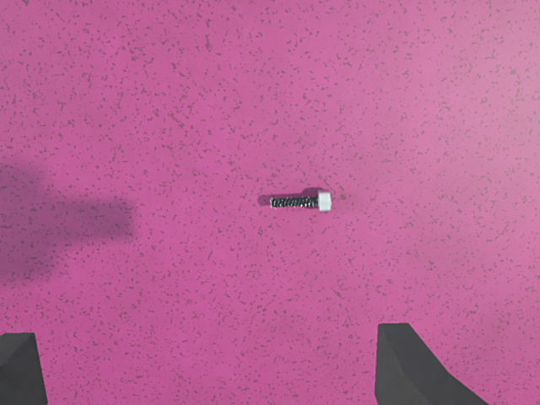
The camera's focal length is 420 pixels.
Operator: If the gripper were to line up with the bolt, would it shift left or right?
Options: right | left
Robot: right
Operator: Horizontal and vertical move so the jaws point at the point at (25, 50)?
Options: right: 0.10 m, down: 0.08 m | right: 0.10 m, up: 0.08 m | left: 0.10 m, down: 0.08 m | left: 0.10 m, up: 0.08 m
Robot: left: 0.10 m, up: 0.08 m
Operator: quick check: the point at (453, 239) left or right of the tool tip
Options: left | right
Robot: right
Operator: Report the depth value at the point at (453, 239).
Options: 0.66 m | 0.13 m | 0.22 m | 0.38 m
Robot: 0.22 m
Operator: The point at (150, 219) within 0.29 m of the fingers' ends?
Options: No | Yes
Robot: Yes
